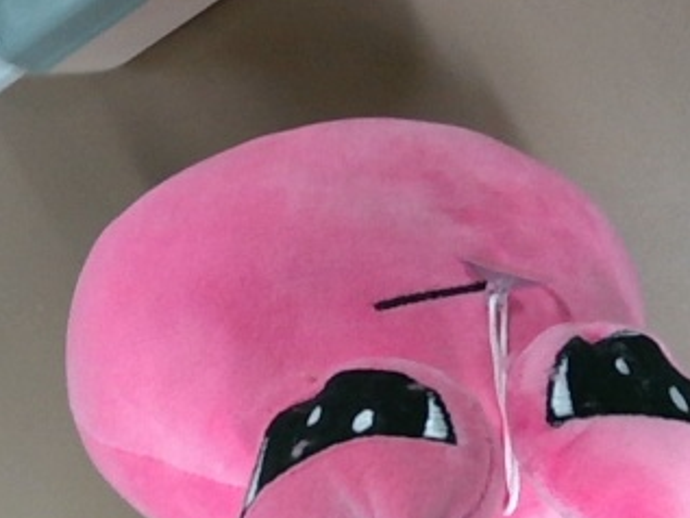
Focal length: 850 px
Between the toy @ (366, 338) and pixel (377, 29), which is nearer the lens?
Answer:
The toy @ (366, 338)
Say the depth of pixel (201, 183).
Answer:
27.0 centimetres
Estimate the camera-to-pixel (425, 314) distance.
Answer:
22.1 centimetres
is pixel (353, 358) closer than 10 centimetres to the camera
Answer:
No
